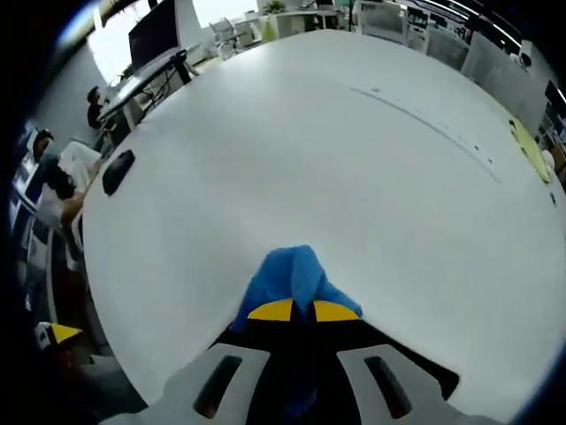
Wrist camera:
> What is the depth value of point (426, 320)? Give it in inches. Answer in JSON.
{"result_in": 4.5}
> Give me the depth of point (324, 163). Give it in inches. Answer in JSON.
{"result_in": 7.4}
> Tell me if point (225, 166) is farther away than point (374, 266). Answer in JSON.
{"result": true}
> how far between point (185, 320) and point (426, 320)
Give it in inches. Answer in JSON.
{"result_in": 8.8}
